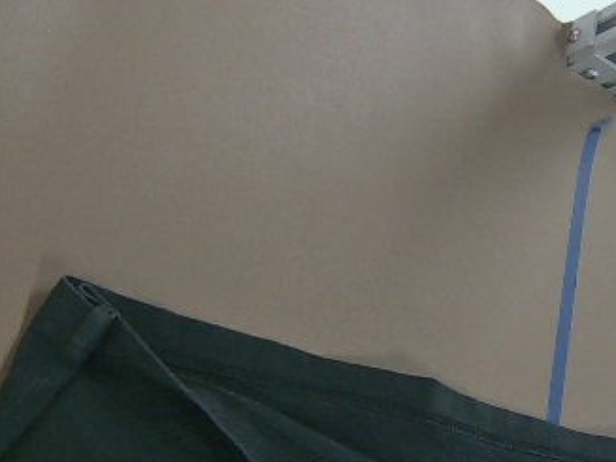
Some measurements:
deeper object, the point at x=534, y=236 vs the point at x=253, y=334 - The point at x=534, y=236.
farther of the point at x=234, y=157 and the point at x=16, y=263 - The point at x=234, y=157.
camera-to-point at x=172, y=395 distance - 0.37 m.
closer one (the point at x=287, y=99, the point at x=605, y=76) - The point at x=287, y=99.
